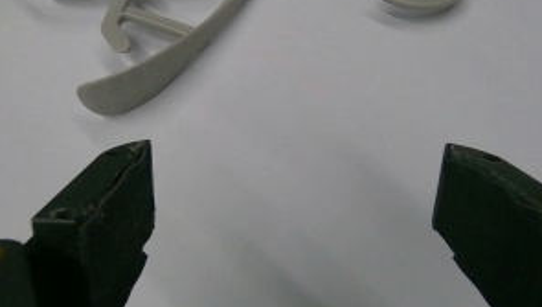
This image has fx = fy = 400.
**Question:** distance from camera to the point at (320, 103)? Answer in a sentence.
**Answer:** The point at (320, 103) lies at roughly 20.8 centimetres from the camera.

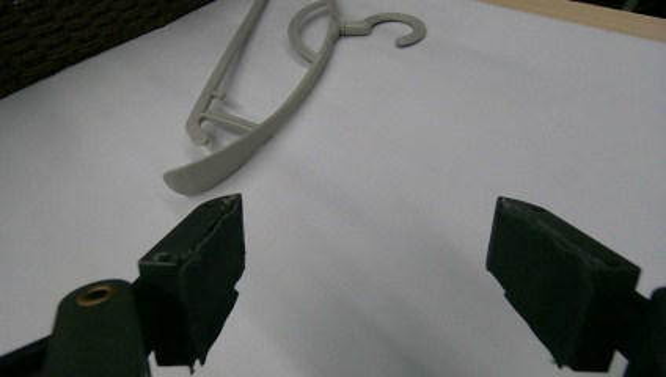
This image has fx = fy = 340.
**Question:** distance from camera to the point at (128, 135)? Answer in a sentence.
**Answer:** The point at (128, 135) lies at roughly 27.6 centimetres from the camera.

